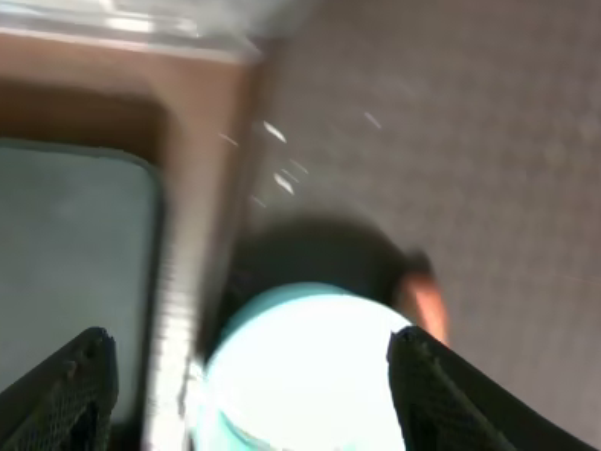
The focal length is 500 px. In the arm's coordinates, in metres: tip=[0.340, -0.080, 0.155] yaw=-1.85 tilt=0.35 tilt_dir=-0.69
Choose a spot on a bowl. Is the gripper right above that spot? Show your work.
Bowl: pixel (308, 369)
Where the gripper would land: (201, 198)
Gap right in the image ≈ 0.057 m
Gap up in the image ≈ -0.093 m
Image right, in the arm's axes = (cos(yaw), sin(yaw)) = (cos(-1.85), sin(-1.85)) = (-0.276, -0.961)
Image up, in the arm's axes = (-sin(yaw), cos(yaw)) = (0.961, -0.276)
Move = gap right × image right + gap up × image up = 0.057 × (-0.276, -0.961) + (-0.093) × (0.961, -0.276) = (-0.105, -0.029) m
Target = tip + move = (0.340, -0.080) + (-0.105, -0.029) = (0.235, -0.109) m
Distance to move = √((-0.105)² + (-0.029)²) = 0.109 m
Lined up (within 0.02 m)? 0.109 ≥ 0.02, so no
